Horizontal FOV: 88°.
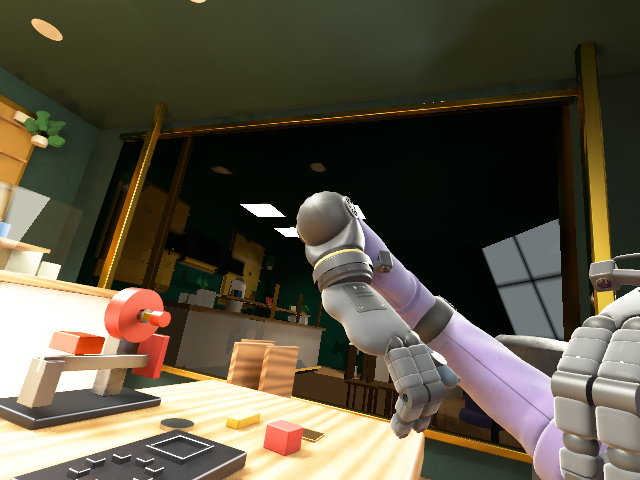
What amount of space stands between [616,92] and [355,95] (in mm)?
2344

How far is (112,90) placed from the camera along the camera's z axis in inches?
168.72

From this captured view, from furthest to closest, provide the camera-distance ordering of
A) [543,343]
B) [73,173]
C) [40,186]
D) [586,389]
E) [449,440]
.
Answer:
[73,173] → [40,186] → [449,440] → [543,343] → [586,389]

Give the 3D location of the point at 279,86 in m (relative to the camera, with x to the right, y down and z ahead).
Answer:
(-0.455, -1.725, 3.742)

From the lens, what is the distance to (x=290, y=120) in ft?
12.762

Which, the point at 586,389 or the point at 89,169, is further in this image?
the point at 89,169

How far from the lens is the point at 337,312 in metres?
0.318

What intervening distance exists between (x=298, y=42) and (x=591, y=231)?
2866mm

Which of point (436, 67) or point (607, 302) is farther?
point (436, 67)

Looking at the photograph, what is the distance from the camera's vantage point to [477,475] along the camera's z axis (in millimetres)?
2431

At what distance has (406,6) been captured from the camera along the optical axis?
2634 millimetres

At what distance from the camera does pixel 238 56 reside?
3.404 metres

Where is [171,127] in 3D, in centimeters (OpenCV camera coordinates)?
(-212.7, -161.1, 476.8)

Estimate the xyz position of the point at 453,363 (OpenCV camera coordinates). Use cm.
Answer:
(18.4, 17.1, 46.0)

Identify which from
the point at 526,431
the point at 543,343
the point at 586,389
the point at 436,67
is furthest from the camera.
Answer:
the point at 436,67

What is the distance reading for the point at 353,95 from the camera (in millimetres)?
3702

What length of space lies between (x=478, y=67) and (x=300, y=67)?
67.41 inches

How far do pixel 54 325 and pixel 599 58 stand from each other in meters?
5.004

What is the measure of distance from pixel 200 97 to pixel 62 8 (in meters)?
1.438

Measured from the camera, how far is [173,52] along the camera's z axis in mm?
3486

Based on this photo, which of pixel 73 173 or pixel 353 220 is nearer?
pixel 353 220

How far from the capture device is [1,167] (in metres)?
4.134

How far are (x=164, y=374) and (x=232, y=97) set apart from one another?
327.6cm
